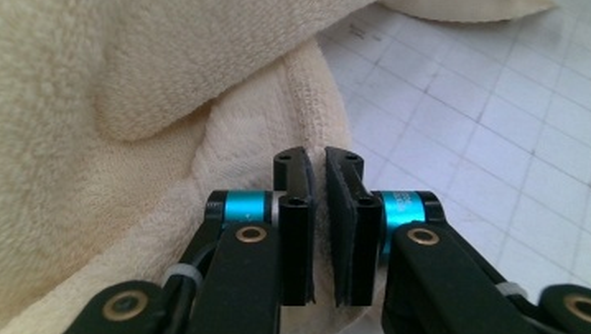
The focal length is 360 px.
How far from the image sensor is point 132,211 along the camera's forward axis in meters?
0.10

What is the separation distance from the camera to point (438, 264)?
65mm

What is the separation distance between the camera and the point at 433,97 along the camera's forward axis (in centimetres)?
15.0

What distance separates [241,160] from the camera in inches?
4.04

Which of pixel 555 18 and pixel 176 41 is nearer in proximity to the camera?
pixel 176 41

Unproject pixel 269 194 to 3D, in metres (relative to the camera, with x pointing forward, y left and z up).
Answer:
(0.084, 0.006, -0.007)

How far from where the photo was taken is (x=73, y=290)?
0.262ft

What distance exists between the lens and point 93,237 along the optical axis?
0.297 ft

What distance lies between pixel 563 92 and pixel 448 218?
0.301ft

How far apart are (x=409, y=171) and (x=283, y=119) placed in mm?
52

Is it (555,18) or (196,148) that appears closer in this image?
(196,148)

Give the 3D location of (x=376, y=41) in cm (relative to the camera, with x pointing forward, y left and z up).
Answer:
(15.8, -3.5, 5.5)

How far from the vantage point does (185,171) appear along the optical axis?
4.26 inches

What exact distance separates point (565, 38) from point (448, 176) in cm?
11.2

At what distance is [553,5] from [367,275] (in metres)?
0.19

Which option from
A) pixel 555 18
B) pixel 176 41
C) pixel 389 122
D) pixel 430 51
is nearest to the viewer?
pixel 176 41

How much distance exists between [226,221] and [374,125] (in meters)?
0.08

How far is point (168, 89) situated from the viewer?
0.366 ft

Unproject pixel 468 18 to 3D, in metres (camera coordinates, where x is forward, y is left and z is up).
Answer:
(0.171, -0.082, 0.070)

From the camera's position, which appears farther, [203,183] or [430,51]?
[430,51]

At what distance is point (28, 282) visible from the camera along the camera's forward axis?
84mm

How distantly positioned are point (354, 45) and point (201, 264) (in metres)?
0.12

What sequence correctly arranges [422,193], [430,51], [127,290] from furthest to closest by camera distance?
[430,51] → [422,193] → [127,290]
